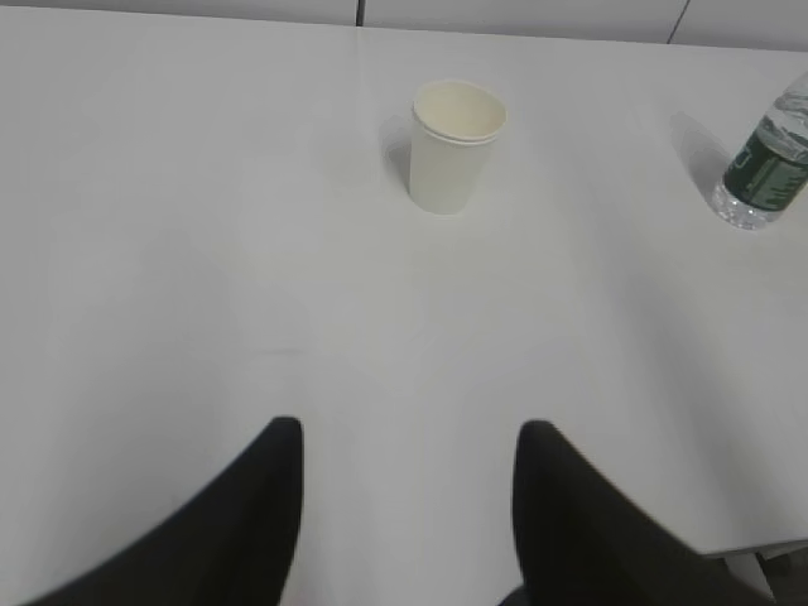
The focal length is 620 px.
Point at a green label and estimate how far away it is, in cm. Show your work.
Pixel: (764, 179)
Endpoints: (749, 204), (779, 155)
Apparent size = √((779 - 749)² + (204 - 155)²) = 57 px
Real size ≈ 4.6 cm
Distance = focal length × real size / apparent size = 620 × 4.6 / 57 = 50.0 cm
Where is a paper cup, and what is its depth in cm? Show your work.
Pixel: (461, 119)
Endpoints: (416, 202), (472, 84)
Apparent size = √((472 - 416)² + (202 - 84)²) = 131 px
Real size ≈ 9.9 cm
Distance = focal length × real size / apparent size = 620 × 9.9 / 131 = 46.9 cm
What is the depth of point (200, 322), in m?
0.408
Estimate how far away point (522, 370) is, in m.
0.419
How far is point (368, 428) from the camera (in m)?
0.377
